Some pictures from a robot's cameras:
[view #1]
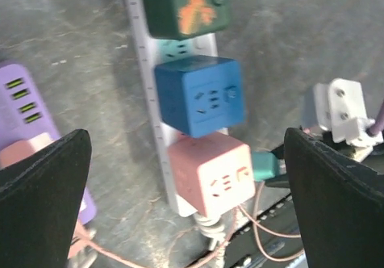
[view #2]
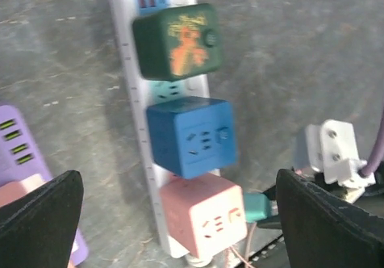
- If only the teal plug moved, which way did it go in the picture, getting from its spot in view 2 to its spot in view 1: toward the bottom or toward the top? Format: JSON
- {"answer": "toward the top"}
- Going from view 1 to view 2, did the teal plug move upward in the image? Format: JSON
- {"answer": "no"}
